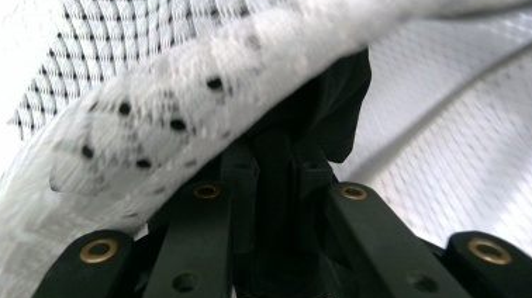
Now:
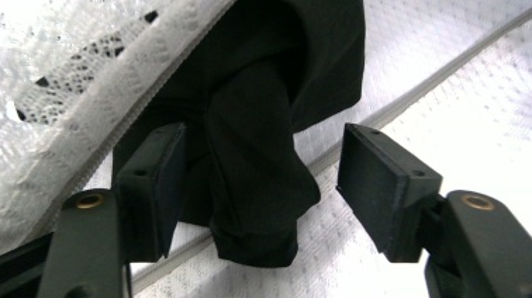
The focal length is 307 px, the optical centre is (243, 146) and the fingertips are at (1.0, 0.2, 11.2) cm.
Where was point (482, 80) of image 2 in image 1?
[465, 121]
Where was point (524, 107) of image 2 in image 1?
[503, 146]
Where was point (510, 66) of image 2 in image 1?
[489, 108]
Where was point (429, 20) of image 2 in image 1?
[415, 65]
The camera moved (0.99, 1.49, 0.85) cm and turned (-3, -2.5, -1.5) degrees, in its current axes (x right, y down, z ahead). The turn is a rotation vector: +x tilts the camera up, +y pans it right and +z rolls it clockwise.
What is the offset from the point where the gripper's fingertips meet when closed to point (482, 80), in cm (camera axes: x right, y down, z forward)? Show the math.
Match in image 1: (465, 121)
Lens distortion: small
Without the rotation = (465, 121) rotated by (3, 2.5, 1.5) degrees = (488, 110)
Shift in y = 110 - 80 = 30 px
Pixels from centre = 110 - 146 = -36 px
Depth = (focal length * move down - pixels from centre * move ahead) / shift = (307 * 1.49 - (-36) * 0.85) / 30 = (457.43 - (-30.6)) / 30 = 488.03 / 30 = 16.3 cm
Right of the camera = (x - centre x) * depth / focal length = (482 - 243) * 16.3 / 307 = 12.7 cm
Down from the camera = (y - centre y) * depth / focal length = (80 - 146) * 16.3 / 307 = -3.5 cm
From the fingertips = (right, down, depth) - fingertips = (12.7, -3.5, 16.3) - (1.0, 0.2, 11.2) = (11.7, -3.7, 5.1) cm
Would closing now pinch that exact spot? no
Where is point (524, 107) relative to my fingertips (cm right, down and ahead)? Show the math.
Match in image 1: (503, 146)
Lens distortion: small
Without the rotation = (503, 146) rotated by (3, 2.5, 1.5) degrees = (527, 137)
Shift in y = 137 - 107 = 30 px
Pixels from centre = 137 - 146 = -9 px
Depth = (focal length * move down - pixels from centre * move ahead) / shift = (307 * 1.49 - (-9) * 0.85) / 30 = (457.43 - (-7.65)) / 30 = 465.08 / 30 = 15.5 cm
Right of the camera = (x - centre x) * depth / focal length = (524 - 243) * 15.5 / 307 = 14.2 cm
Down from the camera = (y - centre y) * depth / focal length = (107 - 146) * 15.5 / 307 = -2.0 cm
From the fingertips = (right, down, depth) - fingertips = (14.2, -2.0, 15.5) - (1.0, 0.2, 11.2) = (13.2, -2.2, 4.3) cm
Would closing now pinch that exact spot? no
